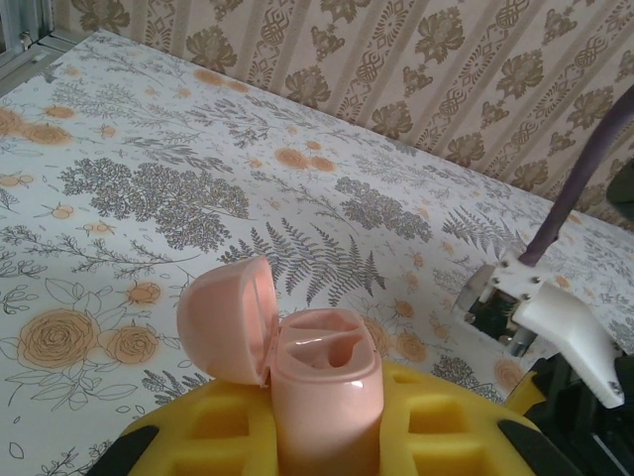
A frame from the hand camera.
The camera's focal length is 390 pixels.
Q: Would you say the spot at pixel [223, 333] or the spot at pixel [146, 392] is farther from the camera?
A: the spot at pixel [146, 392]
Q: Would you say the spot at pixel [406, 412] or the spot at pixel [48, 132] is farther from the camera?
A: the spot at pixel [48, 132]
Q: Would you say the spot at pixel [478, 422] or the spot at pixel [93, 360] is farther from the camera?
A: the spot at pixel [93, 360]
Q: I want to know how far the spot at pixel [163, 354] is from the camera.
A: about 0.245 m
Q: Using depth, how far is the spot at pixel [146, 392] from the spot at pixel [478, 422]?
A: about 0.217 m
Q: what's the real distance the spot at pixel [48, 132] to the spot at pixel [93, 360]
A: about 0.228 m
